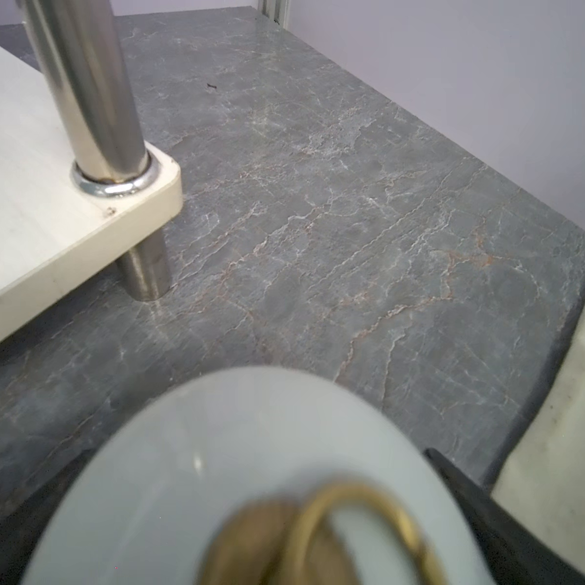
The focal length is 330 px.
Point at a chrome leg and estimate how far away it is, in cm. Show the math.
Position in the image: (142, 264)
Edges: (121, 271), (167, 262)
Size in the image = √((167 − 121)² + (271 − 262)²) = 47 px
True size ≈ 2.1 cm
Depth = focal length × true size / size in the image = 330 × 2.1 / 47 = 14.7 cm
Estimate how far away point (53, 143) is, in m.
0.131
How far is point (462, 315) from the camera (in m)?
0.186
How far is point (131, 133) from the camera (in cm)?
11.1
